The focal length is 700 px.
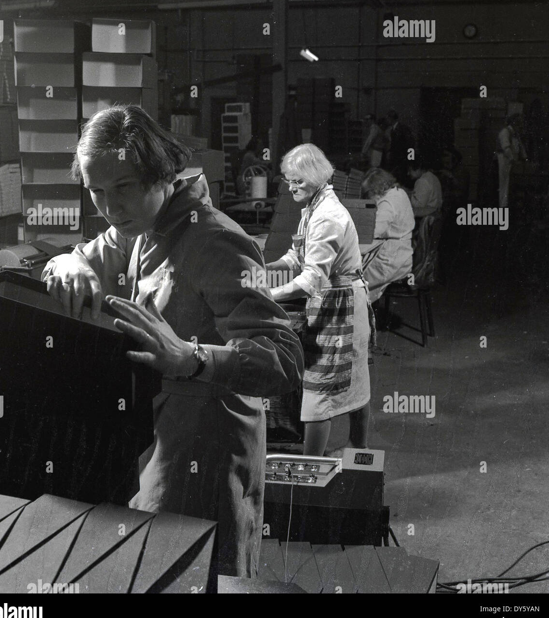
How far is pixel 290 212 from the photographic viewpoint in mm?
2648

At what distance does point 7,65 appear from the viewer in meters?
3.34

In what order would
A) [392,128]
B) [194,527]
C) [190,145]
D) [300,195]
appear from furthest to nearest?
[392,128], [300,195], [190,145], [194,527]

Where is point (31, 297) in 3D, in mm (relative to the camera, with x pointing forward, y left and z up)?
(957, 333, 16)

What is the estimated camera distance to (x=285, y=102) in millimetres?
2410

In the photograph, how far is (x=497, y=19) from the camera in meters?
8.80

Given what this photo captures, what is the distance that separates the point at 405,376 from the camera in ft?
12.7

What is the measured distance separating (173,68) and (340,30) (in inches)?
95.0

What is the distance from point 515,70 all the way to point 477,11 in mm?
940

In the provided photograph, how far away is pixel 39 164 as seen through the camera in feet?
7.00

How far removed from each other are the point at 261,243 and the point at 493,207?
5454 millimetres

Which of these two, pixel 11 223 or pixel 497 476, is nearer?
pixel 497 476

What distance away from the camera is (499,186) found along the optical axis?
7018 millimetres

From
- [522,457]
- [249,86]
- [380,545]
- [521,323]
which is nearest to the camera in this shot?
[380,545]

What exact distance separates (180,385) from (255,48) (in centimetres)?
696

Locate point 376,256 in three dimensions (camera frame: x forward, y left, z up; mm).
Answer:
(3734, -541, 281)

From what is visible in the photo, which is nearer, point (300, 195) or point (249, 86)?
point (300, 195)

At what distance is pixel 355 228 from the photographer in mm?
2706

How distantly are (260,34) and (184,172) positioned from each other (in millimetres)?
6192

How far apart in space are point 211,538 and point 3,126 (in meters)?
3.01

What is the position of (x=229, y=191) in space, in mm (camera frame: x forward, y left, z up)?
(3974, 254, 666)

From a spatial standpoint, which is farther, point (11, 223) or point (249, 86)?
point (249, 86)

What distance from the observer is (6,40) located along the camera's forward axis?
3.52m
